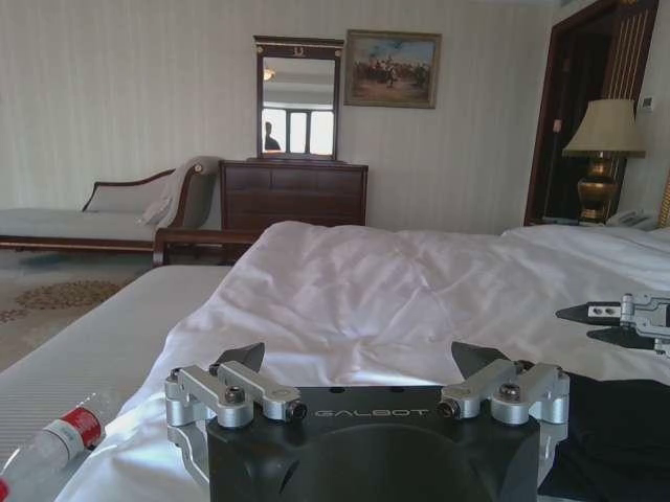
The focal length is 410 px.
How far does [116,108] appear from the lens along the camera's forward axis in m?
3.49

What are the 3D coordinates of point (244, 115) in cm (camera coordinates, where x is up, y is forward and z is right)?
(122.3, 355.4, -80.3)

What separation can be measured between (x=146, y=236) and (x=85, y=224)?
0.46 meters

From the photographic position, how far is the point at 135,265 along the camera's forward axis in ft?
10.93

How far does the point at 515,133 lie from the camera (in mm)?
3711

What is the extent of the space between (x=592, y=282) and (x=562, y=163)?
3000mm

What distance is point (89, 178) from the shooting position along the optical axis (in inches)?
141.88

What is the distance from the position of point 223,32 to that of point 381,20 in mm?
1321

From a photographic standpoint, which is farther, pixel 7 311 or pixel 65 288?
pixel 65 288

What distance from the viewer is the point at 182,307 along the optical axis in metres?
1.24

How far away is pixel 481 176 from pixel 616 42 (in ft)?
4.51

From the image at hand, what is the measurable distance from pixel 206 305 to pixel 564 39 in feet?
12.69

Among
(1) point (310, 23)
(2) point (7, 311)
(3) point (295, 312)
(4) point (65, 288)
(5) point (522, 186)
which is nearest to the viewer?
(3) point (295, 312)

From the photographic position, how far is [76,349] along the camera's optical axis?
958 millimetres

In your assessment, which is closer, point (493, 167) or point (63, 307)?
point (63, 307)

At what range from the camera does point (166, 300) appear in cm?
129.8

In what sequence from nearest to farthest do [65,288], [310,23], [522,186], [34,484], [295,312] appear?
[34,484], [295,312], [65,288], [310,23], [522,186]

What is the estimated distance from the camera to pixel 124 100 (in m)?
3.48

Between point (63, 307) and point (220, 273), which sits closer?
point (220, 273)

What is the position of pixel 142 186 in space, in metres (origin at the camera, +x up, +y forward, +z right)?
(0.604, 3.516, -1.665)

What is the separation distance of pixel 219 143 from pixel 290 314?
3.19 metres

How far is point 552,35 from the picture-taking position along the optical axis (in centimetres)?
345.6

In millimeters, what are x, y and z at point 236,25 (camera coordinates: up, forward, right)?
(1917, 3388, -839)
